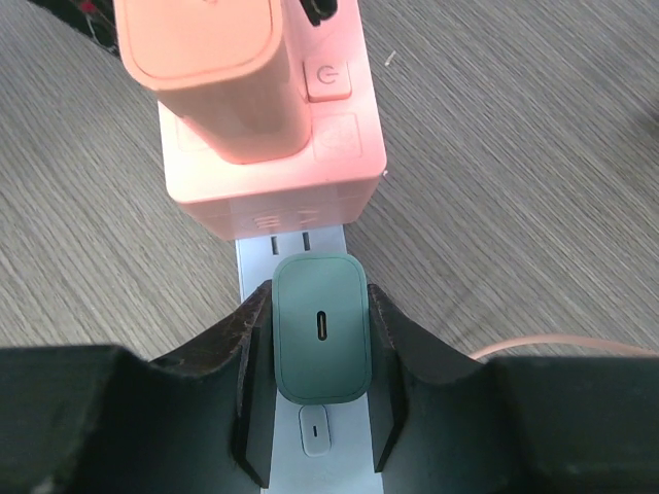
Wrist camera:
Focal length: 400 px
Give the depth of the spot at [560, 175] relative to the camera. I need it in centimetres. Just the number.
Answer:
20.5
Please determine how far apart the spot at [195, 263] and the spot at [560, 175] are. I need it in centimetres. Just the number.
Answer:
18.7
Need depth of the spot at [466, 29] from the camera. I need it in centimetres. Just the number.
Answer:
22.2
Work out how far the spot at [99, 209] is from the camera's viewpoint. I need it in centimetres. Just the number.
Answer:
19.2
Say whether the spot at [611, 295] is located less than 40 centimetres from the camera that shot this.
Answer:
Yes
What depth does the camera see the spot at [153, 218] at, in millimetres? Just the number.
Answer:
192
